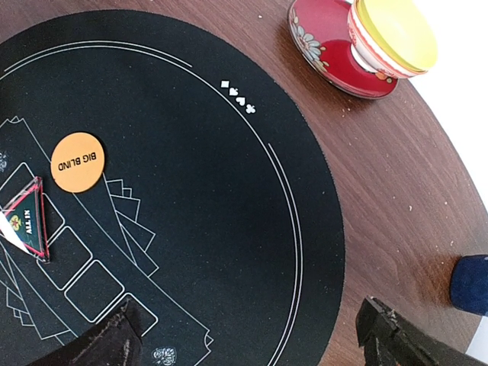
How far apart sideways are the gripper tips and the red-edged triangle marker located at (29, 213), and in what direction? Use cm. 17.7 centimetres to the left
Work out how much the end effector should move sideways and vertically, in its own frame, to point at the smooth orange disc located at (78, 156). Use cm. 13.7 centimetres to the left; 3.4 centimetres up
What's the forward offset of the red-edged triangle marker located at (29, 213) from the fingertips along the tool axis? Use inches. 2.7 inches
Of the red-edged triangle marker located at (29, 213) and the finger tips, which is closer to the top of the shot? the red-edged triangle marker located at (29, 213)
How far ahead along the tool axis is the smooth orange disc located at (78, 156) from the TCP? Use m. 0.106 metres
